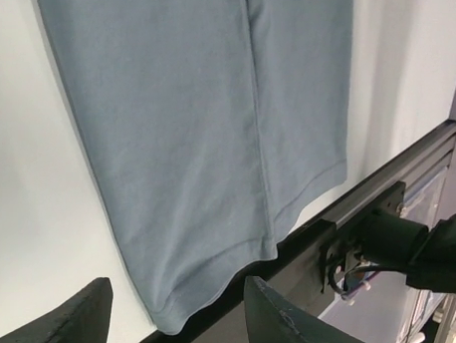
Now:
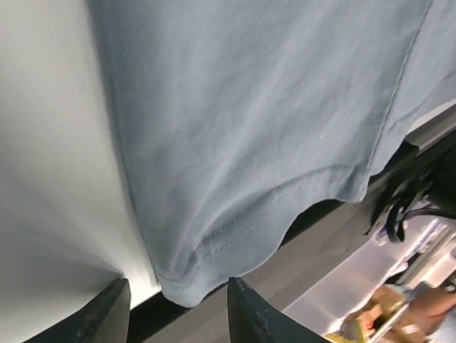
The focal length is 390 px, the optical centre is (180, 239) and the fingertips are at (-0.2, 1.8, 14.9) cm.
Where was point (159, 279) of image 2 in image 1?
[152, 317]
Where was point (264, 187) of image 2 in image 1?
[204, 256]
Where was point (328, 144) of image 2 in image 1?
[237, 227]
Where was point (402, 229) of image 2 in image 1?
[345, 283]
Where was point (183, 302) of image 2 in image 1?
[169, 329]
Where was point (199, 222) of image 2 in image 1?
[166, 277]
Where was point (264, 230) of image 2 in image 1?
[210, 280]
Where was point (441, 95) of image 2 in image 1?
[318, 188]
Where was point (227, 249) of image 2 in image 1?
[188, 293]
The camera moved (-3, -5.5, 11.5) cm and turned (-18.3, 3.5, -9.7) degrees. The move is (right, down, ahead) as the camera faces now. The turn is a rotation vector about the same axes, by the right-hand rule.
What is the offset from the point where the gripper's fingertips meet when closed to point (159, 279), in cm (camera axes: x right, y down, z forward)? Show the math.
Same point in image 1: (152, 317)
Lens distortion: small
With the camera's turn undone = (152, 317) rotated by (18.3, -3.5, 9.7) degrees = (126, 184)
Parallax in y = 184 - 279 = -95 px
Pixels from centre = 184 - 239 = -55 px
Depth = (focal length * move down - pixels from centre * move ahead) / parallax = (390 * (-5.5) - (-55) * 11.5) / (-95) = (-2145 - (-632.5)) / (-95) = -1512.5 / (-95) = 15.9 cm
Right of the camera = (x - centre x) * depth / focal length = (159 - 180) * 15.9 / 390 = -0.9 cm
Down from the camera = (y - centre y) * depth / focal length = (279 - 239) * 15.9 / 390 = 1.6 cm
From the fingertips = (right, down, depth) - fingertips = (-0.9, 1.6, 15.9) - (-0.2, 1.8, 14.9) = (-0.7, -0.2, 1.0) cm
If I closed now, would that point be between the fingertips? maybe
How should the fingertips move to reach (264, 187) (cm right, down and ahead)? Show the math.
Same point in image 1: (204, 256)
Lens distortion: small
With the camera's turn undone = (204, 256) rotated by (18.3, -3.5, 9.7) degrees = (188, 131)
Parallax in x = 188 - 264 = -76 px
Pixels from centre = 188 - 180 = 8 px
Depth = (focal length * move right - pixels from centre * move ahead) / parallax = (390 * (-3) - 8 * 11.5) / (-76) = (-1170 - 92) / (-76) = -1262 / (-76) = 16.6 cm
Right of the camera = (x - centre x) * depth / focal length = (264 - 180) * 16.6 / 390 = 3.6 cm
Down from the camera = (y - centre y) * depth / focal length = (187 - 239) * 16.6 / 390 = -2.2 cm
From the fingertips = (right, down, depth) - fingertips = (3.6, -2.2, 16.6) - (-0.2, 1.8, 14.9) = (3.8, -4.0, 1.7) cm
If I closed now, would that point be between the fingertips? no
